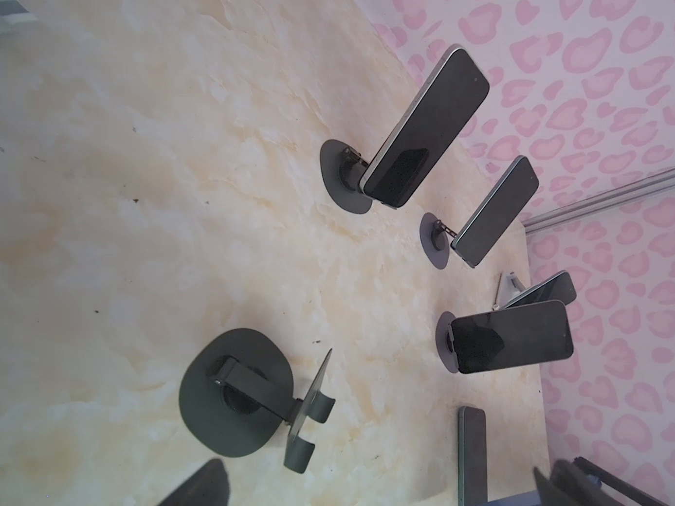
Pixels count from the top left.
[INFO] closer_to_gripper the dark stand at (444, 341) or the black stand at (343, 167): the black stand
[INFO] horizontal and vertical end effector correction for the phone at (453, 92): right by 6.8 cm, up by 10.7 cm
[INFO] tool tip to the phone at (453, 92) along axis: 28.2 cm
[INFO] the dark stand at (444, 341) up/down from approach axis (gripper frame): down by 19.1 cm
